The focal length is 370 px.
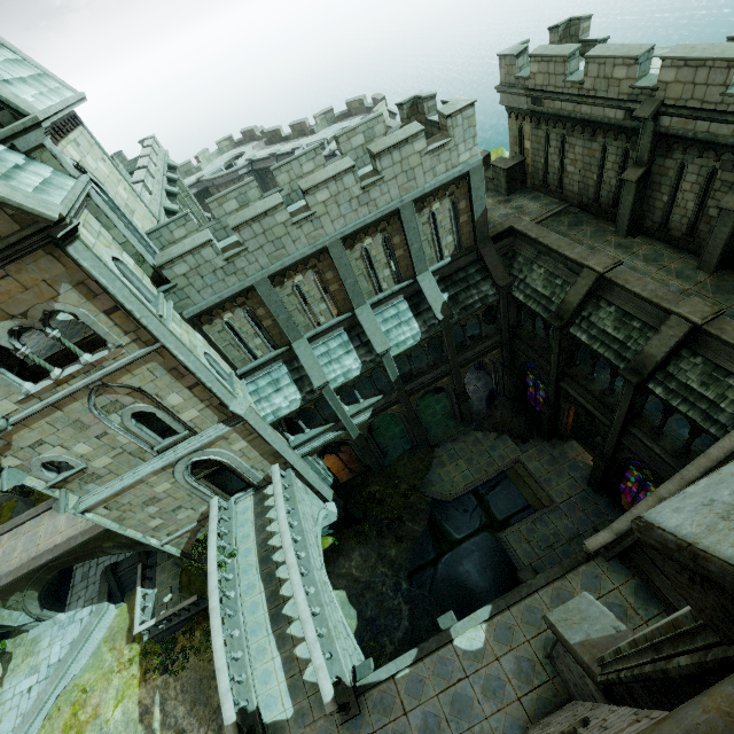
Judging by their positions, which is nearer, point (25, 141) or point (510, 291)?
point (25, 141)

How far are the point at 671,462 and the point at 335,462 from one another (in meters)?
17.3

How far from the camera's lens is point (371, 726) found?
36.6 ft

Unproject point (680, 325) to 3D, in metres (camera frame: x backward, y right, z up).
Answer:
(-11.29, 9.65, 1.29)

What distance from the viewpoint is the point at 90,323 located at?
34.7 feet

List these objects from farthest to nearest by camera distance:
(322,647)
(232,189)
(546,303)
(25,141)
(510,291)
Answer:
(510,291) > (546,303) > (232,189) > (322,647) > (25,141)

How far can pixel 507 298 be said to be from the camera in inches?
701

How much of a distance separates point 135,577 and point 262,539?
13538 mm

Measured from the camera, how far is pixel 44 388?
11258mm

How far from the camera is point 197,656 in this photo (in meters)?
19.3

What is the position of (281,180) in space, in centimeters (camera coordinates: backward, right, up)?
(-1537, -358, 780)

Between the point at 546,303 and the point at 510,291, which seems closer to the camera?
the point at 546,303

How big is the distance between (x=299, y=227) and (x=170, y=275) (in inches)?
191

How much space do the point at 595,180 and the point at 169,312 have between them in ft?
59.1

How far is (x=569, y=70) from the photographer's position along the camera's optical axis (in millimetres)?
14273

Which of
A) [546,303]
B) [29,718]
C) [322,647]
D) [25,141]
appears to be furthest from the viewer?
[29,718]

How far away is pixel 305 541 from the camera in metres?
14.7

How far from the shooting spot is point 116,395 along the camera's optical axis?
40.7 ft

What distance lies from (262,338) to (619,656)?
578 inches

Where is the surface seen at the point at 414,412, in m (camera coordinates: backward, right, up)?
(-21.12, 2.74, -2.61)

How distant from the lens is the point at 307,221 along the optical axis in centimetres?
1339

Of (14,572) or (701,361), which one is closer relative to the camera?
(701,361)

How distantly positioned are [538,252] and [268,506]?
16.8 meters
